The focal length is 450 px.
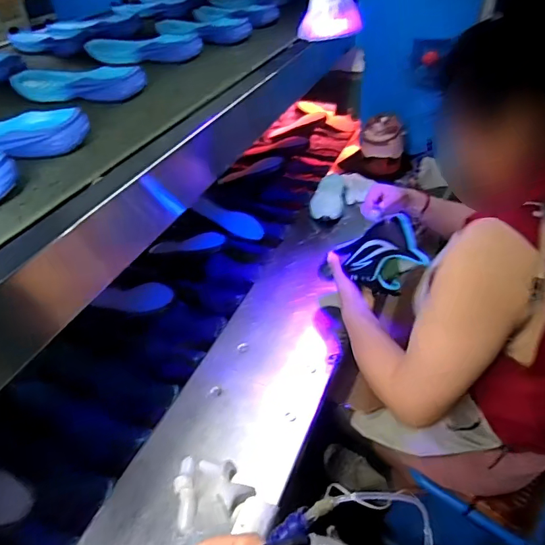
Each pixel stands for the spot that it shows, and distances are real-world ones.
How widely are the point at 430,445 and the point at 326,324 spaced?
27.4 cm

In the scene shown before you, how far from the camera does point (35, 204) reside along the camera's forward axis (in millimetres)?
510

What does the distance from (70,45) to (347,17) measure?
670 mm

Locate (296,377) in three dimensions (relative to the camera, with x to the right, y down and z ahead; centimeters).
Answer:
(4.2, 18.3, 78.1)

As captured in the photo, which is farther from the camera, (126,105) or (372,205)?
(372,205)

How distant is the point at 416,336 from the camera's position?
60.0 cm

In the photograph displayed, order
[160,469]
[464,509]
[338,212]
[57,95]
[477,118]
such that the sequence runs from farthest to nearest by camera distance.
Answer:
[338,212] → [464,509] → [57,95] → [160,469] → [477,118]

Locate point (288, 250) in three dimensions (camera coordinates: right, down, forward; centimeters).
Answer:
(3.8, -5.3, 106.9)

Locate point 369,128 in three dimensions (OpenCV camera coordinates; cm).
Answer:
(27.0, -40.2, 124.8)

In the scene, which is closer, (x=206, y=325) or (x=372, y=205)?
(x=372, y=205)

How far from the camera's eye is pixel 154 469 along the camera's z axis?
26.20 inches

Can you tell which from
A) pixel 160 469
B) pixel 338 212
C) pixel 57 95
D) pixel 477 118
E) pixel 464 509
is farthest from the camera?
pixel 338 212

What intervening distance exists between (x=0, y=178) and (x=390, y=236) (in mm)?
545

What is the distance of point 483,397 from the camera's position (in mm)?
626

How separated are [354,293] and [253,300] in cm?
23.5

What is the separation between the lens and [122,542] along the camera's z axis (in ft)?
1.914

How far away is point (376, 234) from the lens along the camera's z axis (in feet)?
2.483

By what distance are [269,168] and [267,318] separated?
0.533m

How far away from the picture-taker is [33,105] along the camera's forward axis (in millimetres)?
753

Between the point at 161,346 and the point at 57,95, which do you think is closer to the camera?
the point at 57,95

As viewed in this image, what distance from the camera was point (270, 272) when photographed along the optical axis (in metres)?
1.009

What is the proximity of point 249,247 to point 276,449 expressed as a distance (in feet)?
1.748

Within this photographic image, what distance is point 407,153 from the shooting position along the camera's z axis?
1.282 meters
